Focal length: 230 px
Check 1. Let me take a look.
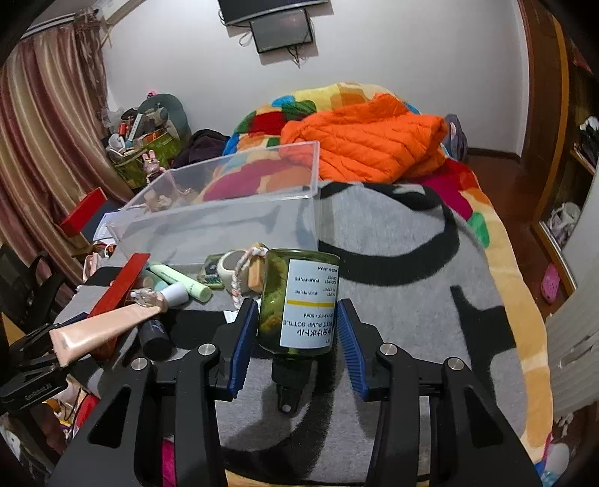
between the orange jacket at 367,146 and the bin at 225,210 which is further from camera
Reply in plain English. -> Ranking the orange jacket at 367,146 and the bin at 225,210 by depth, the farther comes out as the orange jacket.
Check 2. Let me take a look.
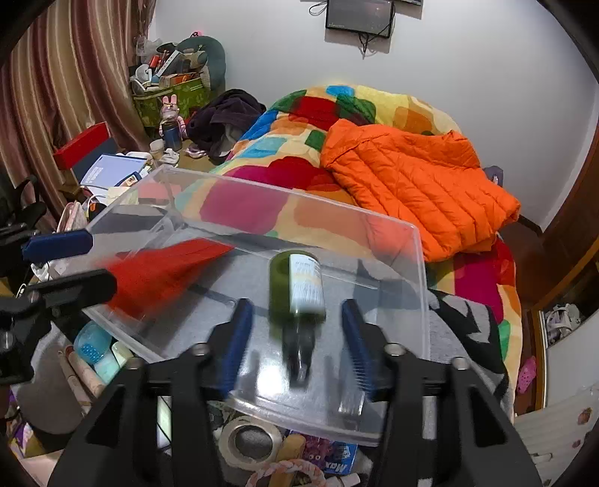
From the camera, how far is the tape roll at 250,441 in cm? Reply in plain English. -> The camera sees the tape roll at 250,441 at a depth of 9.9 centimetres.
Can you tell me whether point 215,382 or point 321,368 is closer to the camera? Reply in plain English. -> Comparing point 215,382 and point 321,368, the smaller distance from the camera belongs to point 215,382.
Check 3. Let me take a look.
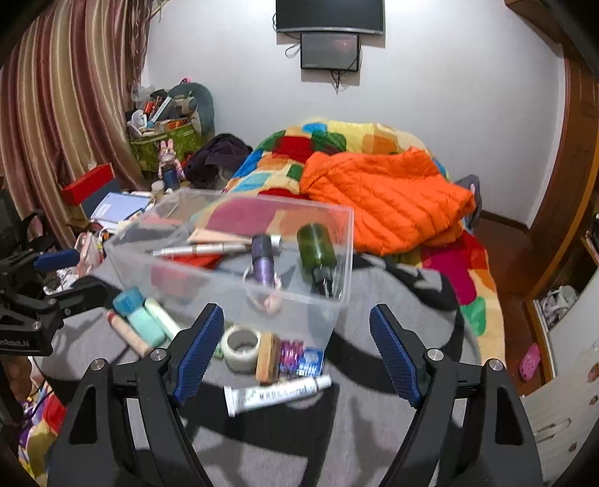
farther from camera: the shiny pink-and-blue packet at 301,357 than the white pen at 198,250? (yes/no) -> no
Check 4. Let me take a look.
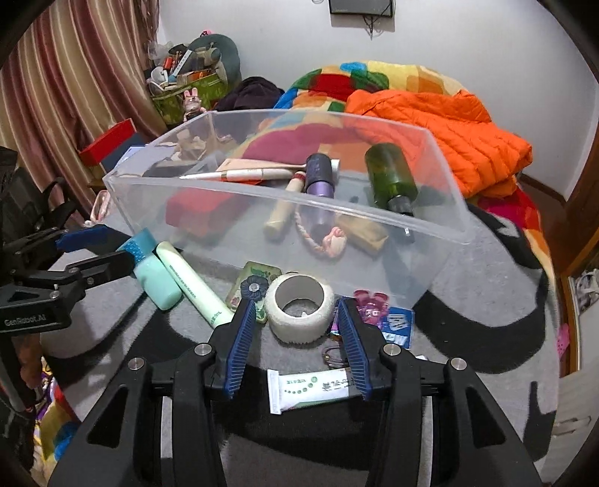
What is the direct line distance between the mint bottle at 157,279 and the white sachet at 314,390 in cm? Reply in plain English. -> Measured point to point, the mint bottle at 157,279 and the white sachet at 314,390 are 13.0 centimetres apart.
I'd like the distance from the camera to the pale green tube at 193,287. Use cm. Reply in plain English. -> The image puts the pale green tube at 193,287 at a depth of 14.0 centimetres.
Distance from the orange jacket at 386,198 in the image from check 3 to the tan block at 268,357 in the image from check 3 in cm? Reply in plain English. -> Measured in 3D, the distance from the tan block at 268,357 in the image from check 3 to the orange jacket at 386,198 in the image from check 3 is 45.0 centimetres.
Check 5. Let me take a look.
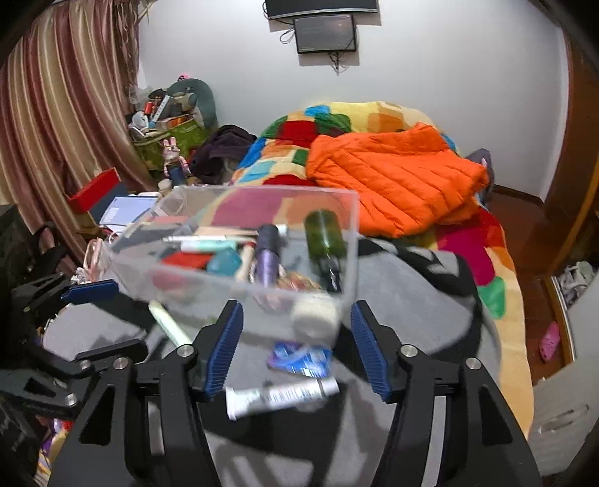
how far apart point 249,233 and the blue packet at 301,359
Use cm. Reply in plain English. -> The segment joining point 249,233 and the blue packet at 301,359 has a length of 17.6 centimetres.
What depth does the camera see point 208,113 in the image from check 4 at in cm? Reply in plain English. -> The camera is separated from point 208,113 in the image from check 4 by 23.6 centimetres.
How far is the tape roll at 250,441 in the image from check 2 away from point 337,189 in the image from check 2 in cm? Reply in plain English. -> The segment joining the tape roll at 250,441 in the image from check 2 and point 337,189 in the image from check 2 has a length of 41.5 centimetres.
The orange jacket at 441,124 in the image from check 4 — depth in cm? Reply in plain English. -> From the look of it, the orange jacket at 441,124 in the image from check 4 is 36.7 centimetres from the camera.
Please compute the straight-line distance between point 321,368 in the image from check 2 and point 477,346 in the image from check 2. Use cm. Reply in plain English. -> Going straight from point 321,368 in the image from check 2 to point 477,346 in the image from check 2 covers 15.3 centimetres.
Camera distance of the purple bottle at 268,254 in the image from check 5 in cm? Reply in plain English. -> Measured from the camera, the purple bottle at 268,254 in the image from check 5 is 24.9 centimetres away.
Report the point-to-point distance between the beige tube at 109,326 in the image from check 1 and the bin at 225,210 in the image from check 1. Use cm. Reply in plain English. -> The vector from the beige tube at 109,326 in the image from check 1 to the bin at 225,210 in the image from check 1 has a length of 14.3 centimetres.
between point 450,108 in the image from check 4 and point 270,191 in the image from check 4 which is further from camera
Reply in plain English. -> Of point 450,108 in the image from check 4 and point 270,191 in the image from check 4, the camera is farther from point 450,108 in the image from check 4.
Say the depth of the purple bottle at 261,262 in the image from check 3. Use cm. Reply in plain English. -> The camera sees the purple bottle at 261,262 in the image from check 3 at a depth of 26.2 centimetres.
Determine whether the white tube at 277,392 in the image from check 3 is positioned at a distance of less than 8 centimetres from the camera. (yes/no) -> no
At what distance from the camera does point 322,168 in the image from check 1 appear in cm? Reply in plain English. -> Point 322,168 in the image from check 1 has a depth from the camera of 47.6 centimetres.
